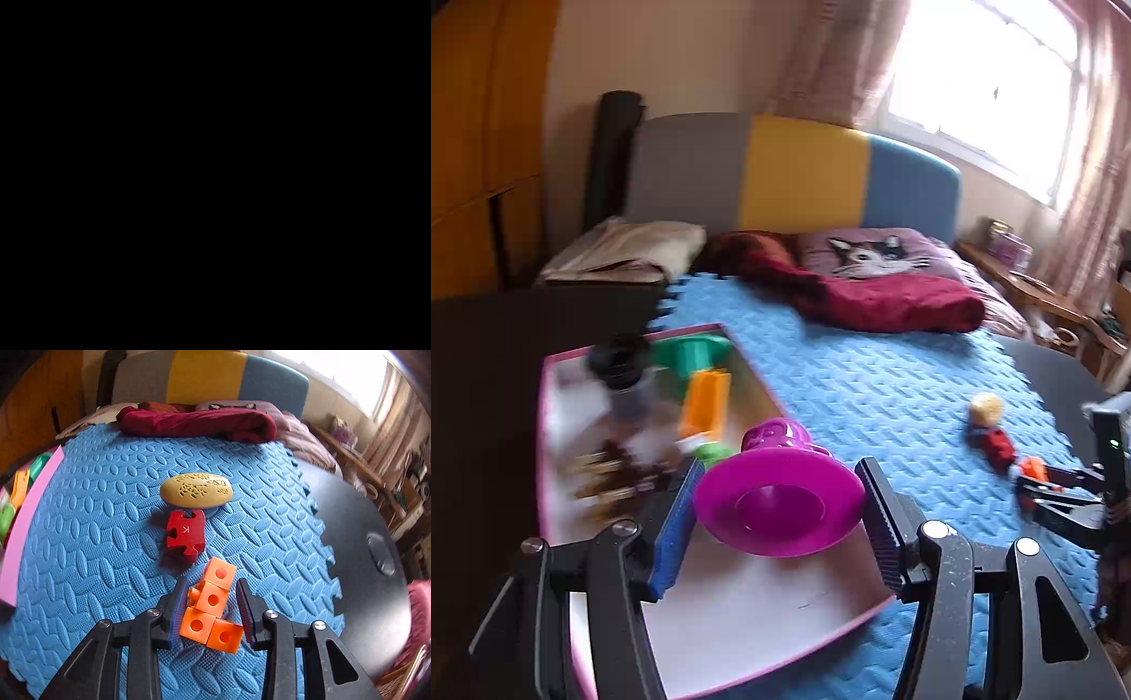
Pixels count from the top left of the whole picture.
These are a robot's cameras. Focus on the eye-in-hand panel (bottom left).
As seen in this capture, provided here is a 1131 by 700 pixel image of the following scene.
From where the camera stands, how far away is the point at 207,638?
9.1 cm

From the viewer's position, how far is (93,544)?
0.13 m

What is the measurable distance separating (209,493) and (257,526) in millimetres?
61

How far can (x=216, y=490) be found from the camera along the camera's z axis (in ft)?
0.52

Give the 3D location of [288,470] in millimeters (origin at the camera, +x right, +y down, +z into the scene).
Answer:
(140, -123, 263)

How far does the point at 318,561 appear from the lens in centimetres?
16.2

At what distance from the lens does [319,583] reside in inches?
5.78

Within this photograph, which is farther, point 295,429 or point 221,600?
point 295,429

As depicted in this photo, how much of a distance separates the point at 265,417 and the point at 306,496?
16.0 centimetres

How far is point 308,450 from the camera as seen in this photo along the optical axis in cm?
39.3

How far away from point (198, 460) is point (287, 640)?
0.24 m

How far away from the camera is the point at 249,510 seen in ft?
0.60

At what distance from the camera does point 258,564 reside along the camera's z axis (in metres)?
0.15

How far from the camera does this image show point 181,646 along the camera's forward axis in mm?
100

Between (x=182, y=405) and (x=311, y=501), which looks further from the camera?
(x=182, y=405)

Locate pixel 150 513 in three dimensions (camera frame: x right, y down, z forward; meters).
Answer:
(-0.062, -0.025, 0.160)

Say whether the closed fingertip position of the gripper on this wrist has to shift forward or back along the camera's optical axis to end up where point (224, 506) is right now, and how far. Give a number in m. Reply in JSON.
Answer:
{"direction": "forward", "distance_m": 0.051}

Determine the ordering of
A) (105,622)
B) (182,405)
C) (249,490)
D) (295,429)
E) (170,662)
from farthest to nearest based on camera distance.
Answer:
(182,405) > (295,429) > (249,490) > (170,662) > (105,622)

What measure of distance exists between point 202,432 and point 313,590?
0.30m

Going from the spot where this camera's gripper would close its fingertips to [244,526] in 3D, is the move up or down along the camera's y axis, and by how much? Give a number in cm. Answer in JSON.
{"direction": "up", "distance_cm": 4.8}

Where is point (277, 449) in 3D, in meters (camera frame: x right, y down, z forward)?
(0.147, -0.199, 0.314)

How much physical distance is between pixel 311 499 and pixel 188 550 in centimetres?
21.9

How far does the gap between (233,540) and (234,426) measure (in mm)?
222

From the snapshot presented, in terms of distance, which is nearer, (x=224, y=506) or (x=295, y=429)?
(x=224, y=506)

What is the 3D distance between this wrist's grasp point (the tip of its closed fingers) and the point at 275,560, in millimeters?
67

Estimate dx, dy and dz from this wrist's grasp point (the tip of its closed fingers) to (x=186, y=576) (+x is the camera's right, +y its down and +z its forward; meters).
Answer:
(-0.021, -0.005, 0.002)

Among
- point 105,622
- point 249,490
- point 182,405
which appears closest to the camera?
point 105,622
